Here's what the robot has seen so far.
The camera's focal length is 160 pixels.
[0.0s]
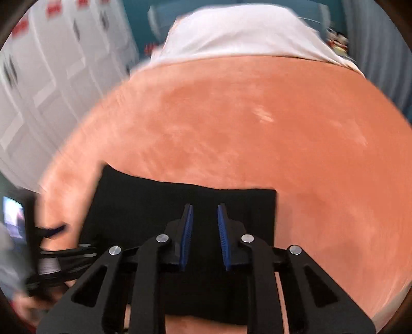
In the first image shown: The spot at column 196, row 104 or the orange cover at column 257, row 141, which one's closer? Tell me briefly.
the orange cover at column 257, row 141

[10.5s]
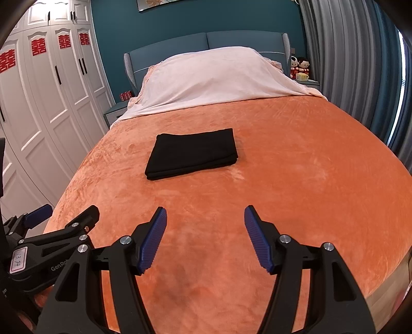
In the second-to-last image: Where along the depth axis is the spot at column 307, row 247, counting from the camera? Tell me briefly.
Depth: 16.2 cm.

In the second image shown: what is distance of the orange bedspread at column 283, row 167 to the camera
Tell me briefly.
Approximately 45.5 cm.

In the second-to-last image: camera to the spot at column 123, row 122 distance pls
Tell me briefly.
I'd say 46.0 cm.

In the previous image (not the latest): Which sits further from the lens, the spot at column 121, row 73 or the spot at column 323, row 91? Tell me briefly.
My answer is the spot at column 121, row 73.

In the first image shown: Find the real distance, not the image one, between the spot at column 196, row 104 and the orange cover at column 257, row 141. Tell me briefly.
It's about 22.4 cm.

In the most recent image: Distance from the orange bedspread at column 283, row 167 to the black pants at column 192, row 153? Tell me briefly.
~29.7 cm

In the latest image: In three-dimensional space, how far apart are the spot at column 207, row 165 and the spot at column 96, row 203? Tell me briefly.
Around 41.5 cm.

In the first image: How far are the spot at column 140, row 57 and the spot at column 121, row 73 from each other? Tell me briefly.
Roughly 39.3 cm in a straight line.

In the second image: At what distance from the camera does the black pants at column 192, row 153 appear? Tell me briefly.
I'd say 51.9 cm.

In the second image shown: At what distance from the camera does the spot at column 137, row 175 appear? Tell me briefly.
Looks like 53.9 cm.

